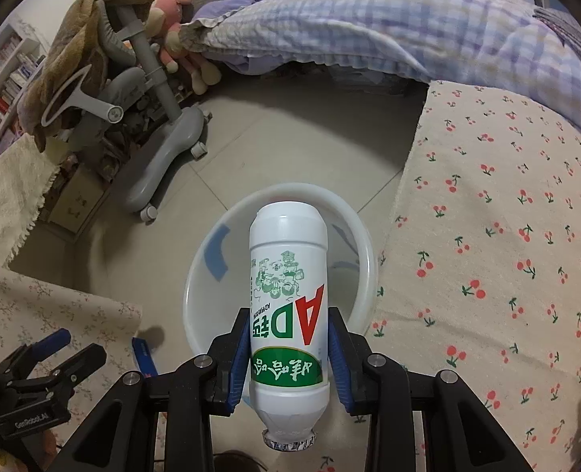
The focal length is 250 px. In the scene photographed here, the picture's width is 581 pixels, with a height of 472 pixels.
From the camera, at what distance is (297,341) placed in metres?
0.089

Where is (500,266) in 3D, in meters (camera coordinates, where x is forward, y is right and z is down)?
(0.122, 0.144, 0.018)

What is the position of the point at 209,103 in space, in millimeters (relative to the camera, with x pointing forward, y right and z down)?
(1200, -458, -758)

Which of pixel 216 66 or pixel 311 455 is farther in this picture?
pixel 216 66

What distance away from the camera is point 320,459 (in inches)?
4.39

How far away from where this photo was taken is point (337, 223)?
197 mm

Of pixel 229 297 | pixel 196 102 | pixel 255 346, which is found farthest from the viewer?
pixel 196 102

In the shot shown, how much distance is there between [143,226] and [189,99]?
0.920 m

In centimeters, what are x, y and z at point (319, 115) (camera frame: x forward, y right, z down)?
(77.2, 10.0, -41.5)

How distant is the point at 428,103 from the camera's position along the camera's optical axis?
226 millimetres

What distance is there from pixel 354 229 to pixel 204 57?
136.4 cm

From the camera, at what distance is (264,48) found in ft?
2.102

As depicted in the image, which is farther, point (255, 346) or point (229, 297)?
point (229, 297)

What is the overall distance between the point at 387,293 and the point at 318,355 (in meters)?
0.084

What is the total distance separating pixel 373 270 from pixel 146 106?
1.668m

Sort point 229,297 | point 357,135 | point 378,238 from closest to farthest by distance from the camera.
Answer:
point 229,297
point 378,238
point 357,135

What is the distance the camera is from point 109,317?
42.3cm

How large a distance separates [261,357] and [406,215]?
0.149 meters

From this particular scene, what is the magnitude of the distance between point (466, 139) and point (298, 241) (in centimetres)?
20.9

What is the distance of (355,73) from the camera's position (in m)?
0.693

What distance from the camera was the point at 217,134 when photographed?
0.959 metres

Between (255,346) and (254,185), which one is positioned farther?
(254,185)

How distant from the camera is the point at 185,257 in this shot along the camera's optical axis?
0.684 m
